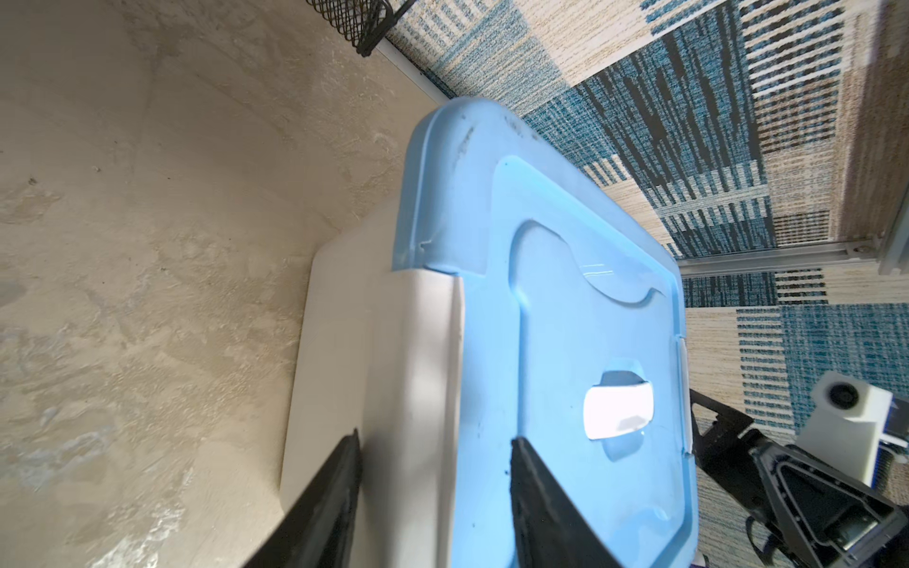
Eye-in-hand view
If the end effector wanted to touch the lid near 575,306, how should it shift along each of its own axes?
(A) right 7.3 centimeters, up 0.2 centimeters and forward 7.5 centimeters
(B) left 7.3 centimeters, up 0.2 centimeters and forward 7.5 centimeters
A
